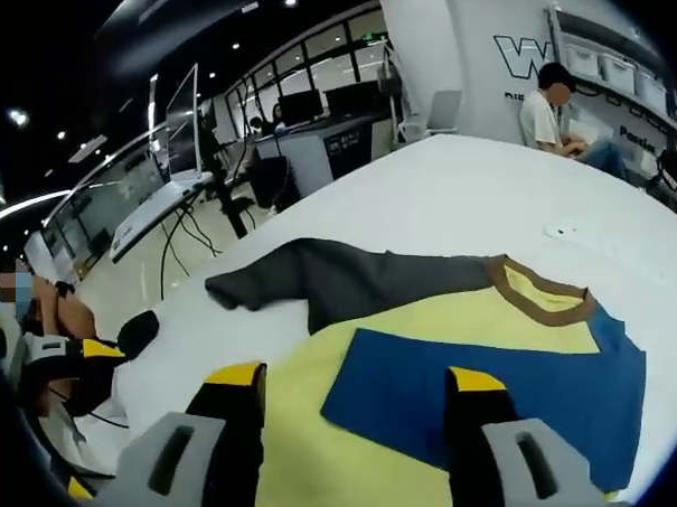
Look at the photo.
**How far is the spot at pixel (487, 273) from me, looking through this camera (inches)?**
Approx. 8.4 inches.

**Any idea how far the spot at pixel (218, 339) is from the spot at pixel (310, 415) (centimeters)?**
Approx. 14.8 centimeters.

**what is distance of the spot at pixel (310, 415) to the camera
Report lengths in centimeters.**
Approx. 14.9 centimeters.

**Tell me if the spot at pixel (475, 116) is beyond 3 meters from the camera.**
No.

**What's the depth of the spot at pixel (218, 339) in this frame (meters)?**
Approx. 0.236 meters.

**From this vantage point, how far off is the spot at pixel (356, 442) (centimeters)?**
Approx. 12.6 centimeters.

